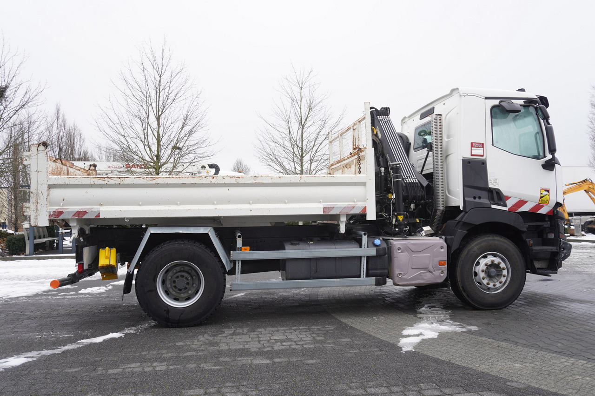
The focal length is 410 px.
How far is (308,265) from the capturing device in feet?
18.4

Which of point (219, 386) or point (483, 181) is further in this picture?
point (483, 181)

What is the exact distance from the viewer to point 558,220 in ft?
20.5

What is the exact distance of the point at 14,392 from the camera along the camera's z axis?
10.8 feet

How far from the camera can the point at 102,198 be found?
200 inches

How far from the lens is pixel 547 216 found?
20.6 ft

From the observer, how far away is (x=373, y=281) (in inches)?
223

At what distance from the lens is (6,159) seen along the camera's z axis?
12.3 meters

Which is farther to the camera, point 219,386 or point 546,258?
point 546,258

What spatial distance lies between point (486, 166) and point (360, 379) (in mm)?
3952

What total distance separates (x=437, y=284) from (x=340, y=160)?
2.88 m

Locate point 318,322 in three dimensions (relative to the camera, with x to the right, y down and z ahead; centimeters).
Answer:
(28, 167, 543)

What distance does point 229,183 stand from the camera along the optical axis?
17.2ft

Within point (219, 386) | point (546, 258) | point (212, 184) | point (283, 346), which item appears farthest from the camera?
point (546, 258)

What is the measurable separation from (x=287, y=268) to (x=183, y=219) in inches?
60.9

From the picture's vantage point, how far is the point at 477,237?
6.01 m

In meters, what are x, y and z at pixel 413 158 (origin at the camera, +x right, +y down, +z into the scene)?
(2.08, -0.70, 7.29)

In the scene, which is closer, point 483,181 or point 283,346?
point 283,346

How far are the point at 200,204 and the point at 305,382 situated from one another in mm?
2664

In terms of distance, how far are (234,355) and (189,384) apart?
2.55 ft

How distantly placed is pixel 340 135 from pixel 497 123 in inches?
96.9

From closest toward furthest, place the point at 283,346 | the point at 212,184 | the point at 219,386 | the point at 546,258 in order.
1. the point at 219,386
2. the point at 283,346
3. the point at 212,184
4. the point at 546,258

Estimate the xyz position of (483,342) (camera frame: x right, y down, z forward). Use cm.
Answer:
(206, 160, 451)
